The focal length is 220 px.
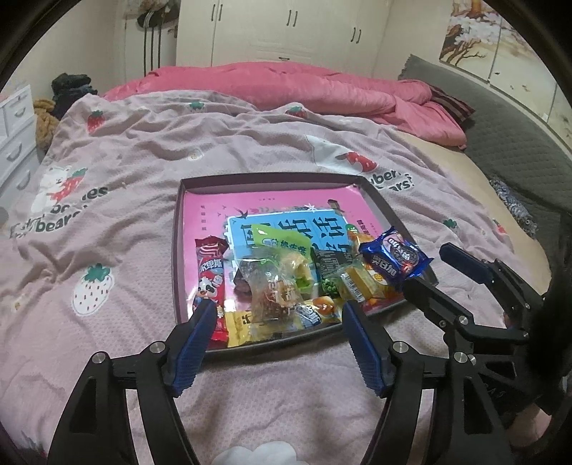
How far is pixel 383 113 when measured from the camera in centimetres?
78.4

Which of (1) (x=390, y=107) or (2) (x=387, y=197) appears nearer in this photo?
(2) (x=387, y=197)

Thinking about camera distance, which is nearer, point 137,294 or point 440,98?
point 137,294

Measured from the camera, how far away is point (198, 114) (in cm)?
41.6

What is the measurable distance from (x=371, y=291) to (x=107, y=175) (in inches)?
15.83

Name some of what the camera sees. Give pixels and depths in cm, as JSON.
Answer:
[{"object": "pink picture book", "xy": [214, 211], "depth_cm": 27.9}, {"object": "shallow dark-rimmed tray", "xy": [177, 250], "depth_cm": 21.2}]

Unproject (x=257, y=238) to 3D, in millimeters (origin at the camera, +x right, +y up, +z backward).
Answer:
(-25, 7, -231)

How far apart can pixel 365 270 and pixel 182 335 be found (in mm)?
171

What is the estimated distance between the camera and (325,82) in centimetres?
65.8

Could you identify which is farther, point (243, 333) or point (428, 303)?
point (243, 333)

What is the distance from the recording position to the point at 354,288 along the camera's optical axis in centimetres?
18.8

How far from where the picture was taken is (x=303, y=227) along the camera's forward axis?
0.952ft

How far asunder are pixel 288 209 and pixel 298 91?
0.525m

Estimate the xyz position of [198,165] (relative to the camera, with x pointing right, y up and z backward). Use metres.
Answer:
(-0.139, 0.135, -0.337)

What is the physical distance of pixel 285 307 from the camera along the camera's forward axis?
16.7 centimetres

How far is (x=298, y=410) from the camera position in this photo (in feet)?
0.501

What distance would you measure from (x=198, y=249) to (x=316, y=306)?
0.134m

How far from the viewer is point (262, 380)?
0.165 m
